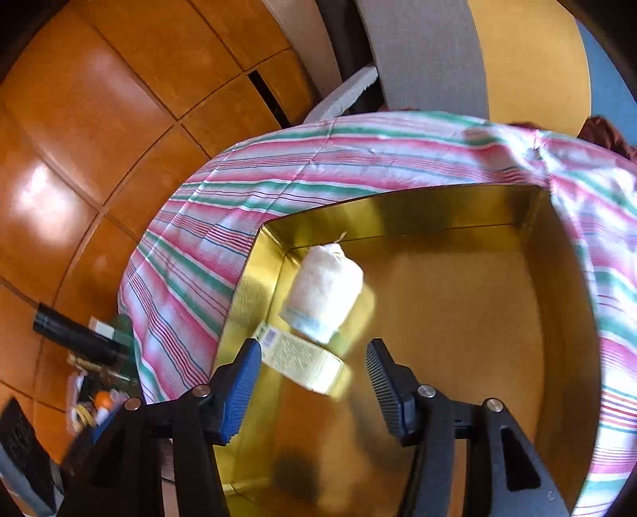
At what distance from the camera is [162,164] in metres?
0.638

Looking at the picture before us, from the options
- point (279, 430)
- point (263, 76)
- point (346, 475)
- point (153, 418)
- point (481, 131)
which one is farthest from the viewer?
point (263, 76)

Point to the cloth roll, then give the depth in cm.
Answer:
(325, 292), 18.5 cm

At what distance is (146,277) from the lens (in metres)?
0.445

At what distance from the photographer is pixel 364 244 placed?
0.235 metres

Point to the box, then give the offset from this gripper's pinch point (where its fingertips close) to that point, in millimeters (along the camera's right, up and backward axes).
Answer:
[302, 362], offset (-9, -25, -39)

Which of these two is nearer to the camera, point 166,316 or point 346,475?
point 346,475

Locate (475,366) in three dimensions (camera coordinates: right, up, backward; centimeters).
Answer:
(11.7, -6.4, -14.0)

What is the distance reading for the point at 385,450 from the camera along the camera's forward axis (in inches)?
5.45

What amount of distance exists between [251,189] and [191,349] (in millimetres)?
281

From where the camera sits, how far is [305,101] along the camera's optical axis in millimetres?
997

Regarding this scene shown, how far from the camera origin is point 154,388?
269 mm

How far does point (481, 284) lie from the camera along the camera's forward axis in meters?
0.164

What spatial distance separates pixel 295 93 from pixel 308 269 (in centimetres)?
114.9

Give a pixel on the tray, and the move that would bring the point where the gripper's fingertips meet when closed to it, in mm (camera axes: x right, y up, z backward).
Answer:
[477, 318], offset (125, 5, -25)

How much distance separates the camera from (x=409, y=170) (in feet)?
0.858

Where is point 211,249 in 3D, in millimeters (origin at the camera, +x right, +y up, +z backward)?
(-160, 43, -361)

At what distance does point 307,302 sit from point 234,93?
984 mm

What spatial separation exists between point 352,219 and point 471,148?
203 millimetres

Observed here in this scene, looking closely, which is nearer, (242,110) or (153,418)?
(153,418)
